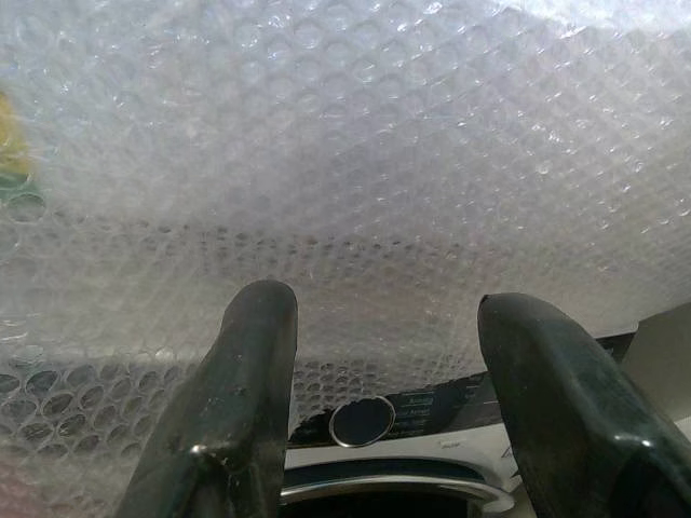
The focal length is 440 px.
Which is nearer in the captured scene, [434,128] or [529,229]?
[434,128]

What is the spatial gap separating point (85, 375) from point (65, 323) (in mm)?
19

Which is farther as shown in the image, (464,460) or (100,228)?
(464,460)

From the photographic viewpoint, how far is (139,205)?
12.7 cm

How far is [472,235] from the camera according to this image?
174 millimetres

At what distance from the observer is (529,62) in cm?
12.8

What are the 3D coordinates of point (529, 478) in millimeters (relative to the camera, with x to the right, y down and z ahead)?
(32, 39, 77)

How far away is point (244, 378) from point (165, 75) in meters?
0.083

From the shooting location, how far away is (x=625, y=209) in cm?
18.5

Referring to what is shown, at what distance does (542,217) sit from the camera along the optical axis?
0.575ft

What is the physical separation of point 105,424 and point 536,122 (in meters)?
0.178

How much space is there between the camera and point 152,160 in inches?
4.73

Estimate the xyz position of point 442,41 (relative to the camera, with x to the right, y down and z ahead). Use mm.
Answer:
(25, -59, 118)

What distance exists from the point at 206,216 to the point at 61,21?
0.061 meters

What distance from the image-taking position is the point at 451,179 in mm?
151

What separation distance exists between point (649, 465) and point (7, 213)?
14.6 centimetres

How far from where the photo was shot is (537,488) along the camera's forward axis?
0.243 feet

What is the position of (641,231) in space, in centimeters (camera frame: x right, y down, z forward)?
(13.4, -1.2, 19.9)

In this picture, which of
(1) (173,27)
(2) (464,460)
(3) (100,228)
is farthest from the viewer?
(2) (464,460)

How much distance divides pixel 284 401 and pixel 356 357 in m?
0.141

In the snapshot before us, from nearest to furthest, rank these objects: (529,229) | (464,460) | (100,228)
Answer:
(100,228) → (529,229) → (464,460)

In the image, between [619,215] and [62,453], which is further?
[619,215]

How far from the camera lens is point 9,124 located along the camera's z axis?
103mm
